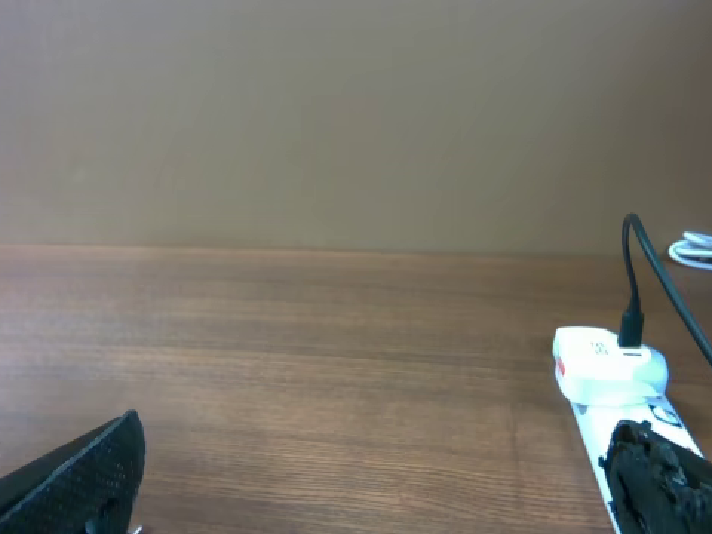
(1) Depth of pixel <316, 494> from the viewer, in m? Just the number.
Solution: 0.304
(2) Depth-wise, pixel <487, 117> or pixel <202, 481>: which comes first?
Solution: pixel <202, 481>
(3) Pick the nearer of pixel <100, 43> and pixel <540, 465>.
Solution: pixel <540, 465>
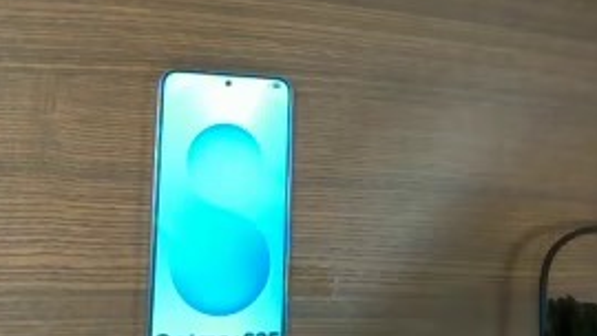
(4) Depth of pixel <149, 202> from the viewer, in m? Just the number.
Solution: 0.357
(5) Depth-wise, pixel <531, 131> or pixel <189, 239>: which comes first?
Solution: pixel <189, 239>
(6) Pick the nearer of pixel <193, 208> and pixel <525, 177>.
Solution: pixel <193, 208>
